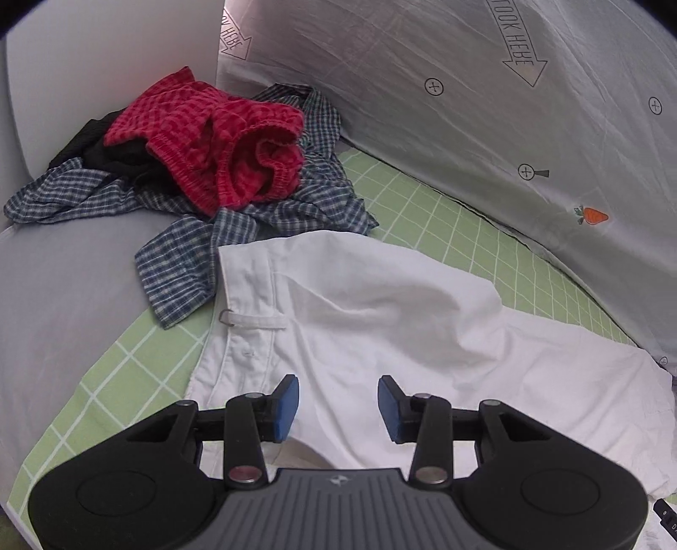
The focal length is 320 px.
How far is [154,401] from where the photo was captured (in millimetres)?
201

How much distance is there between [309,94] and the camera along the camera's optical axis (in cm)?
43.6

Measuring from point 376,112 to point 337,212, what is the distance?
0.902 feet

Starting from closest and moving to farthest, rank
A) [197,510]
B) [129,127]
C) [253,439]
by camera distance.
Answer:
1. [197,510]
2. [253,439]
3. [129,127]

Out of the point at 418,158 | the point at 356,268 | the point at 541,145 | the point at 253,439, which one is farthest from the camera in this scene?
the point at 418,158

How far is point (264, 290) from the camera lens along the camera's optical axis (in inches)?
9.32

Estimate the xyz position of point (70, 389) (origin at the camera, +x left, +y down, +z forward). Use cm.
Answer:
(21.5, 6.4, 18.1)

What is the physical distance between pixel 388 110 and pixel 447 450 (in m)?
0.505

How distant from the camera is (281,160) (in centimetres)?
30.7

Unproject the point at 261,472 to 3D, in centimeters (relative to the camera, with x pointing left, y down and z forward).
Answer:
(1.7, 3.6, 6.2)

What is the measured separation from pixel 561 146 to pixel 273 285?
449mm

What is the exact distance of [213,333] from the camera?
9.40 inches

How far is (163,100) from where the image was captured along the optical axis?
0.331m

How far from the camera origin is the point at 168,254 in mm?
262

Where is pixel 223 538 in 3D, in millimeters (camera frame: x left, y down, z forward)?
(20, 39, 41)

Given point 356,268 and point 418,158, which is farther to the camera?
point 418,158

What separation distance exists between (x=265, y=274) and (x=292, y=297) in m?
0.027

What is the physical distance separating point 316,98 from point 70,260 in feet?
1.482

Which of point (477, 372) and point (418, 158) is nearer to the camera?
point (477, 372)

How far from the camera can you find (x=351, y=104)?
1.487ft

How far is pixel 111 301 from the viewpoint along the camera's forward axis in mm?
232

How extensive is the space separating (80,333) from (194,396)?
127 millimetres
